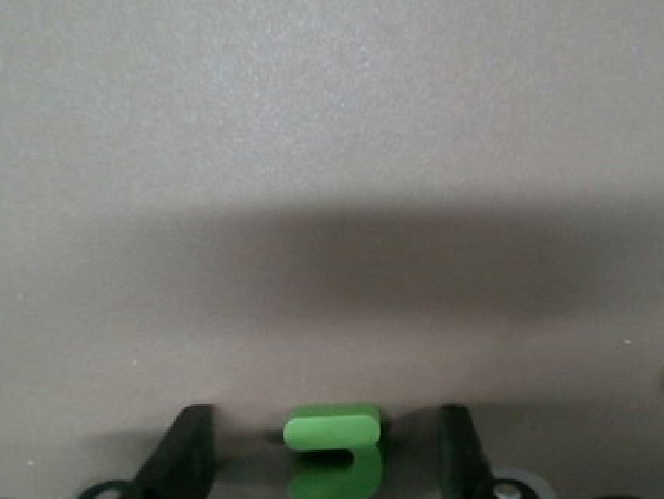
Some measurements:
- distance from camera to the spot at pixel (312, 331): 15.1 centimeters
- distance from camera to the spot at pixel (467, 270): 14.7 centimeters
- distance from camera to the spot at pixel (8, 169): 14.9 centimeters
